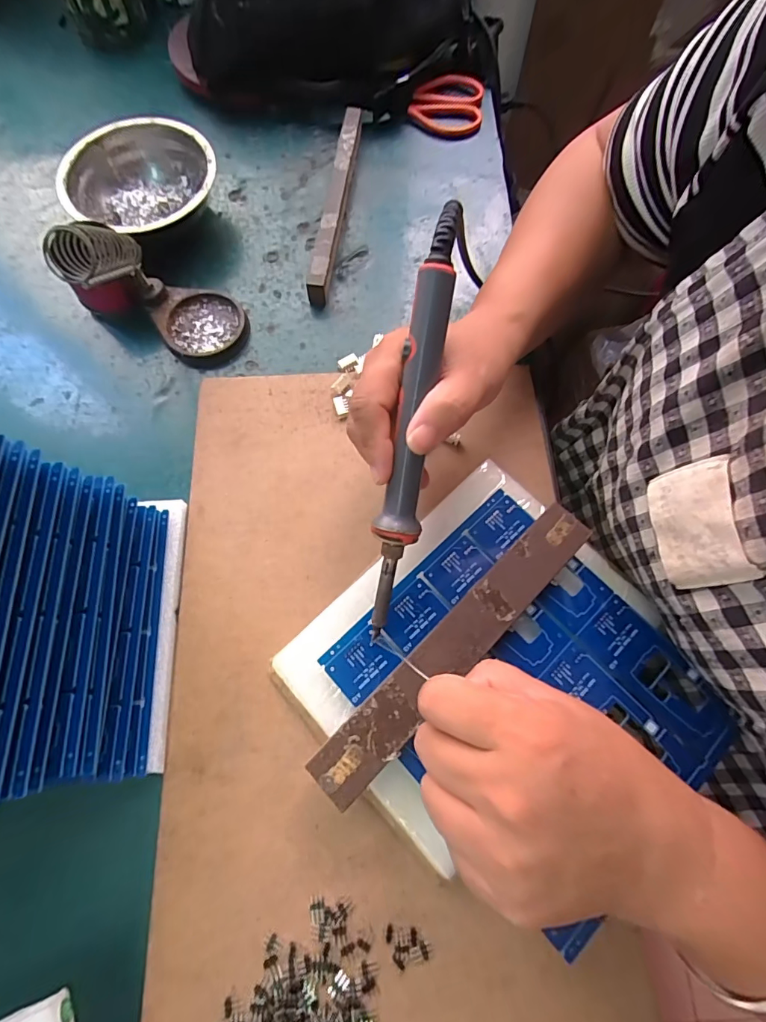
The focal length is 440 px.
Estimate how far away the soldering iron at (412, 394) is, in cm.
23.0
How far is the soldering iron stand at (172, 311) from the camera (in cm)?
32.2
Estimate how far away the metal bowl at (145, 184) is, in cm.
39.1
